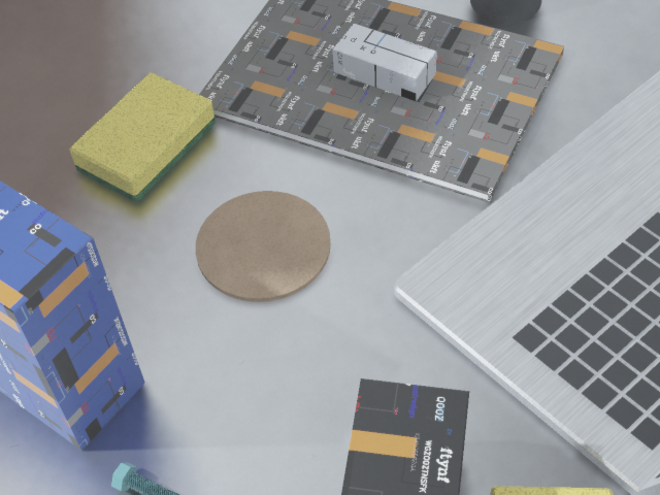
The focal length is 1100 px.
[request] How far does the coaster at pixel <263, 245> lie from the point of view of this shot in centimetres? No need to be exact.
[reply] 78 cm
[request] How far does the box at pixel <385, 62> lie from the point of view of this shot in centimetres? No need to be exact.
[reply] 85 cm
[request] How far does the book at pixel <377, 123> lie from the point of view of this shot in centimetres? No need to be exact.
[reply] 84 cm
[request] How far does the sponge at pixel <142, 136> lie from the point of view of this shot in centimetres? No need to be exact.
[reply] 83 cm
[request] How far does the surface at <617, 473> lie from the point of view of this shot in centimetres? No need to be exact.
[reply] 66 cm
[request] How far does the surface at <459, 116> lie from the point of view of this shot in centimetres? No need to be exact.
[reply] 84 cm
